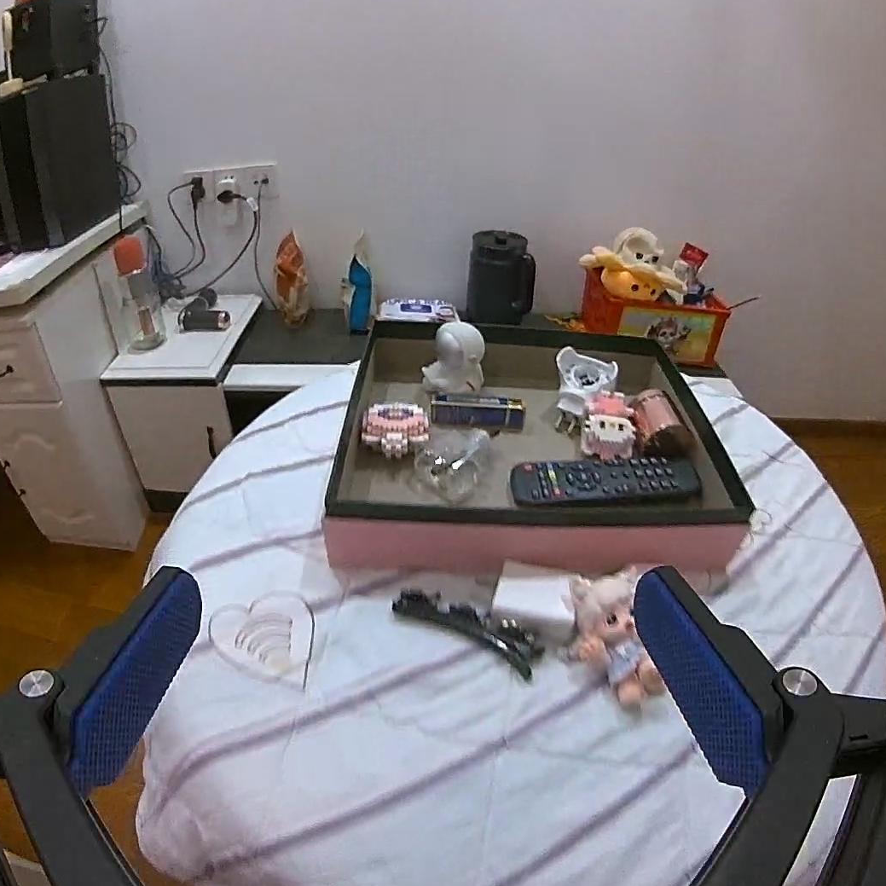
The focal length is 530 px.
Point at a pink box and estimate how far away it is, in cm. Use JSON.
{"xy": [390, 522], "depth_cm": 30.7}
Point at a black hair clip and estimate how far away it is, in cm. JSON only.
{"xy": [518, 645], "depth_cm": 28.0}
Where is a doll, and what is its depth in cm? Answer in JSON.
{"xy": [607, 645], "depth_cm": 26.2}
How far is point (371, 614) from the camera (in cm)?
30.3
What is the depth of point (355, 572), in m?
0.329
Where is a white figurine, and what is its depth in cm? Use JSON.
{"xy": [456, 372], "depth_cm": 46.0}
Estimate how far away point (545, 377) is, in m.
0.502
